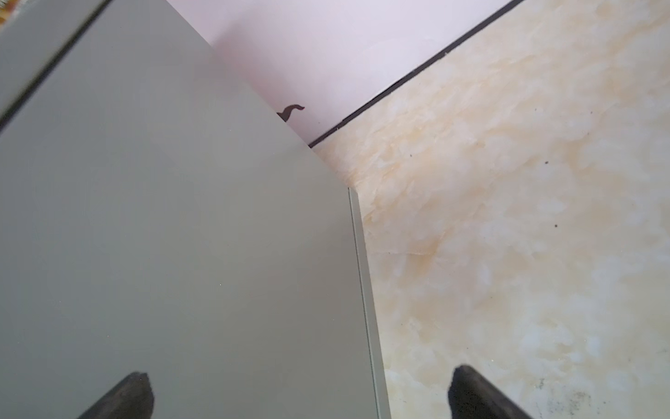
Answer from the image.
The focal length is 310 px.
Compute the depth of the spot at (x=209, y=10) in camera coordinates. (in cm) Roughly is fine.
around 44 cm

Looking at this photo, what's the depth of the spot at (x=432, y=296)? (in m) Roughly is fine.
around 0.32 m

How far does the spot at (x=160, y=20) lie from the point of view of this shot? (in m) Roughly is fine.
around 0.22 m

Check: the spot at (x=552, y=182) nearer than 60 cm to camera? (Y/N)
Y

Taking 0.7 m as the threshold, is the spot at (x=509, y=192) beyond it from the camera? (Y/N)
N

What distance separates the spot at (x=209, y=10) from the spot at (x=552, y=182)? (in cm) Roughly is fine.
around 48 cm

